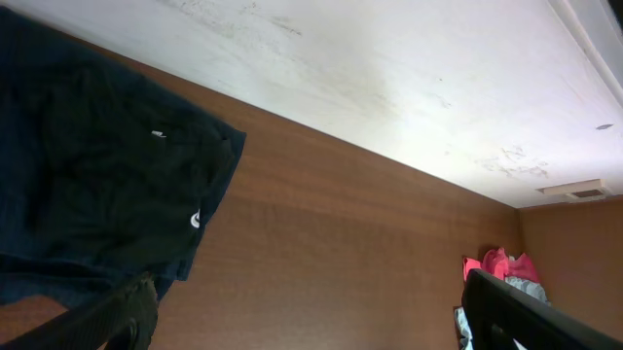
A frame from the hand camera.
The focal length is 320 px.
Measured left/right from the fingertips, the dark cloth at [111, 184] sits 19.7 cm left.
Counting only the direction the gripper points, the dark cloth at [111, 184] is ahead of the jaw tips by 20.1 cm.
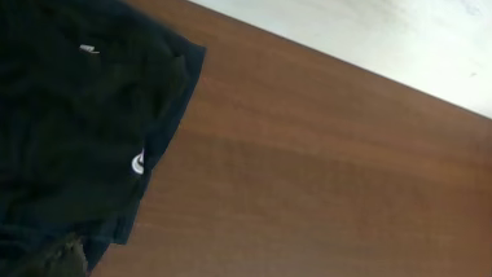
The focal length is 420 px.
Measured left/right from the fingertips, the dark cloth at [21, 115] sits 19.9 cm left.
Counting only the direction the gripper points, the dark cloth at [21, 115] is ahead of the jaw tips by 19.9 cm.
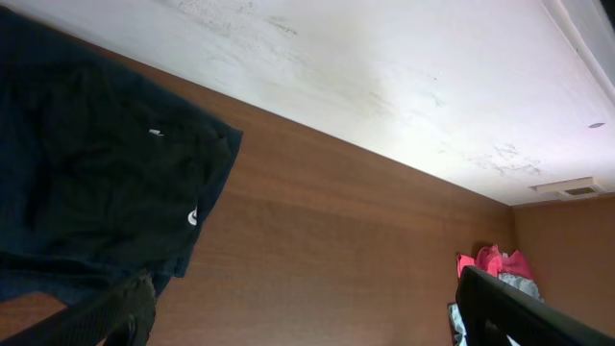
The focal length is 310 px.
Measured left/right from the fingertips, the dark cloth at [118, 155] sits 19.3 cm left.
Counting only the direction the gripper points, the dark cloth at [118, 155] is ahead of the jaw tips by 22.0 cm.
